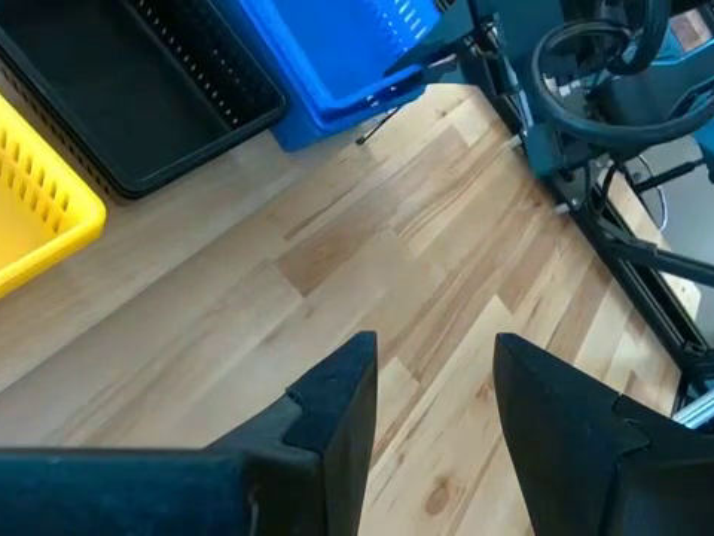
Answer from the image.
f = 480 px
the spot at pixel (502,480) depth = 44 centimeters.
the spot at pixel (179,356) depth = 33 centimeters.
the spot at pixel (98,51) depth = 35 centimeters.
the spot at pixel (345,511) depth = 7 centimeters.
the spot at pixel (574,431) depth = 7 centimeters.
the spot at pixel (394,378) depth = 41 centimeters.
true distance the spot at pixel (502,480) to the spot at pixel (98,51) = 48 centimeters.
